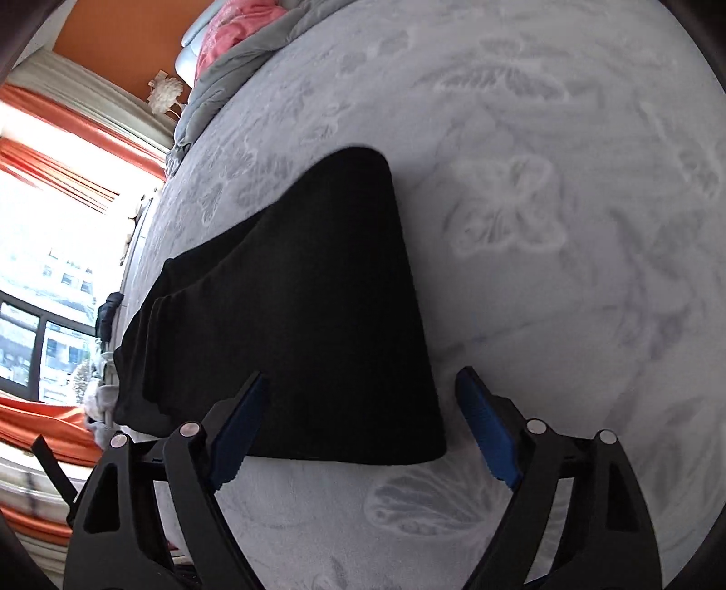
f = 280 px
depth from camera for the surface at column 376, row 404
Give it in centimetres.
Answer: Roughly 12.2 cm
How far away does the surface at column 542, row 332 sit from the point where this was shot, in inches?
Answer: Roughly 4.0 in
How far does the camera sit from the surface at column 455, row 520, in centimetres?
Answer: Roughly 9.2 cm
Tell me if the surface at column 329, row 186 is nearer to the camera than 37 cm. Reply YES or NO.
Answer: YES
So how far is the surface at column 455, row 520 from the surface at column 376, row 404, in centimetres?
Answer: Roughly 7.2 cm
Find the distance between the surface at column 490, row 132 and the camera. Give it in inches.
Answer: Roughly 5.5 in
